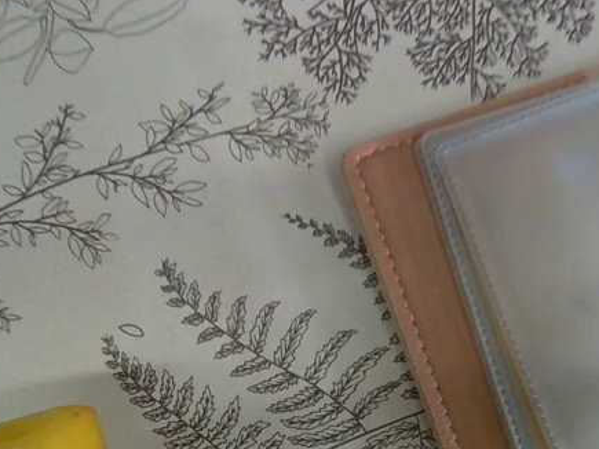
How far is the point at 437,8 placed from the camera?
0.398 feet

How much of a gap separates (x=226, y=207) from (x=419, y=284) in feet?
0.149

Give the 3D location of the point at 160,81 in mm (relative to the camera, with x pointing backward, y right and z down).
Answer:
(-123, -30, -31)

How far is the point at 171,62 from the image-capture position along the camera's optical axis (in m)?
0.123

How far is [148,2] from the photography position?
12.4 cm

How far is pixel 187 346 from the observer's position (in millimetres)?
118

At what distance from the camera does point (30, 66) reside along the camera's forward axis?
0.407 ft

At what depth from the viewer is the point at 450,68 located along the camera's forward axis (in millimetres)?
120

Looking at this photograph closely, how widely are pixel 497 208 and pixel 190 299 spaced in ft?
0.231

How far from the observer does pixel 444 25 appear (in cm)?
12.1

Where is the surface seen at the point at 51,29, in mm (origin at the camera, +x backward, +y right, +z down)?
(-125, -54, -43)

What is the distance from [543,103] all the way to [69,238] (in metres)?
0.110

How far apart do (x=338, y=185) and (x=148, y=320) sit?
0.050 meters

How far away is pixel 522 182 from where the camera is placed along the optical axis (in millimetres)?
117

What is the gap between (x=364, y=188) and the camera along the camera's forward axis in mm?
118

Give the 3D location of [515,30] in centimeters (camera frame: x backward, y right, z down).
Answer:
(-12.0, 5.0, -4.5)

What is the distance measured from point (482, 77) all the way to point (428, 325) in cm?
5.8

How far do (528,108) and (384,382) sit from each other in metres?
0.070
